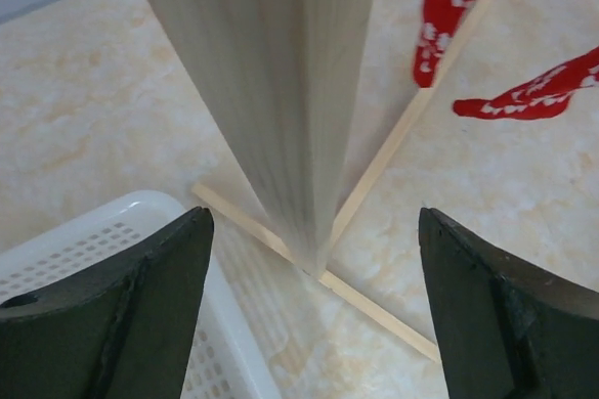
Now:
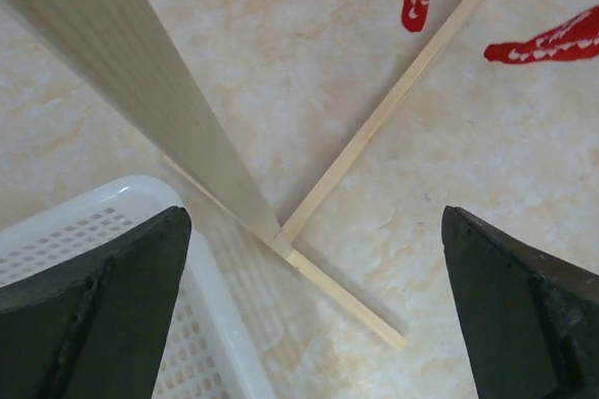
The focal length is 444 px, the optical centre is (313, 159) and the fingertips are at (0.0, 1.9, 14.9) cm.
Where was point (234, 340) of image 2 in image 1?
[242, 346]
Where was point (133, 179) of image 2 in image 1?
[142, 194]
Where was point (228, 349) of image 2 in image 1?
[236, 355]
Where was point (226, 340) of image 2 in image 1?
[234, 346]
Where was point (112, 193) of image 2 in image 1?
[122, 208]
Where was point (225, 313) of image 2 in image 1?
[233, 320]
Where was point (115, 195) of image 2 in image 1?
[125, 210]
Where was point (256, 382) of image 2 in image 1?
[264, 386]
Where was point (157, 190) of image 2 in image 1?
[164, 204]
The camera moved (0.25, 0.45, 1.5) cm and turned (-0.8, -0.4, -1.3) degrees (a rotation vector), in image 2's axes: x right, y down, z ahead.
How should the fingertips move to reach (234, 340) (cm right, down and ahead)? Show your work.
Match in image 1: (242, 346)
Lens distortion: small
With the camera's turn undone = (242, 346) rotated by (0.8, 0.4, 1.3) degrees = (241, 337)
Shift in x = 241 - 234 = 7 px, too small to triangulate
Estimated depth ≈ 29.3 cm
Right of the camera = (x - centre x) · depth / focal length = (234 - 313) · 29.3 / 444 = -5.2 cm
Down from the camera = (y - centre y) · depth / focal length = (340 - 159) · 29.3 / 444 = 11.9 cm
Offset = (right, down, depth) - fingertips = (-5.2, 11.9, 29.3) - (0.0, 1.9, 14.9) = (-5.2, 10.0, 14.4) cm
Between the fingers? no
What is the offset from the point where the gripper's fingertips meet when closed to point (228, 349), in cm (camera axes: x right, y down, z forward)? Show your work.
Match in image 1: (236, 355)
Lens distortion: small
With the camera's turn undone = (236, 355) rotated by (0.8, 0.4, 1.3) degrees = (235, 346)
Shift in x = 235 - 228 = 7 px, too small to triangulate
Estimated depth ≈ 29.3 cm
Right of the camera = (x - centre x) · depth / focal length = (228 - 313) · 29.3 / 444 = -5.6 cm
Down from the camera = (y - centre y) · depth / focal length = (349 - 159) · 29.3 / 444 = 12.5 cm
Offset = (right, down, depth) - fingertips = (-5.6, 12.5, 29.3) - (0.0, 1.9, 14.9) = (-5.6, 10.6, 14.4) cm
Between the fingers? no
